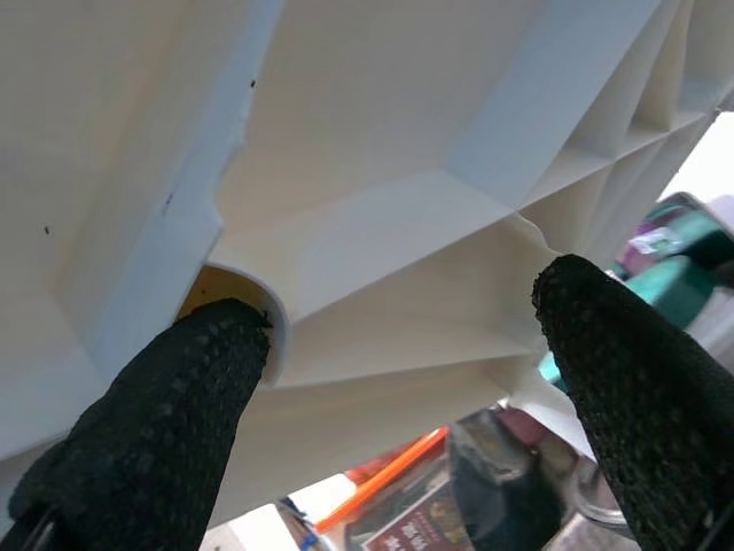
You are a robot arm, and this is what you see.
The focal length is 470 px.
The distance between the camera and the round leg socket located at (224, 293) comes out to 92 millimetres.
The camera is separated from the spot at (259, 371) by 93 millimetres.
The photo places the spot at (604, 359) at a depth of 76 millimetres.
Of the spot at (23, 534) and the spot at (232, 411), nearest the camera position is the spot at (23, 534).
